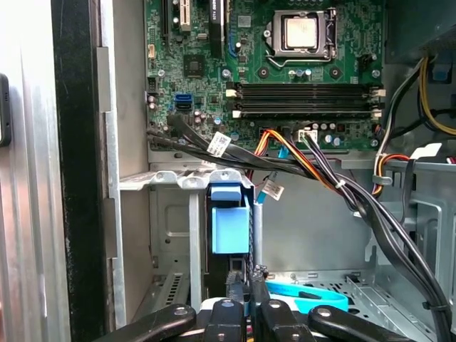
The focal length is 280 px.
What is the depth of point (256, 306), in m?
0.11
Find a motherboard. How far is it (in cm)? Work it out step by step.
Pixel: (246, 68)
Edge pixels: (147, 75), (380, 75)
Apparent span = 380 − 147 = 233 px
Actual span ≈ 24.2 cm
Distance = focal length × actual span ÷ apparent span = 280 × 24.2 ÷ 233 = 29.1 cm
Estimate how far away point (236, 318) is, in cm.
9.6
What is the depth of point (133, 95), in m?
0.25
